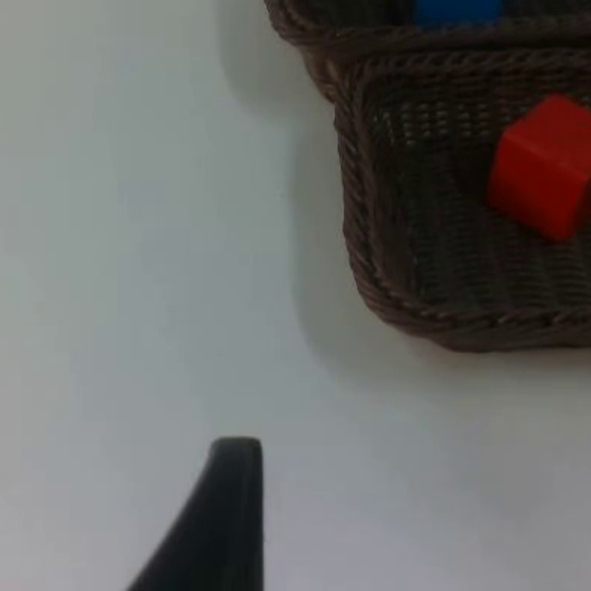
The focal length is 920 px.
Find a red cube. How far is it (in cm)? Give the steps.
Location: (561, 157)
Edges: (525, 223), (587, 109)
Apparent size = sqrt((587 - 525)^2 + (223 - 109)^2) = 130 px
Physical size ≈ 6.6 cm
Depth = focal length * physical size / apparent size = 920 * 6.6 / 130 = 46.7 cm
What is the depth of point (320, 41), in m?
0.521
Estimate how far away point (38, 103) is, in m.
0.597
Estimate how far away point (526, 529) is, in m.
0.407
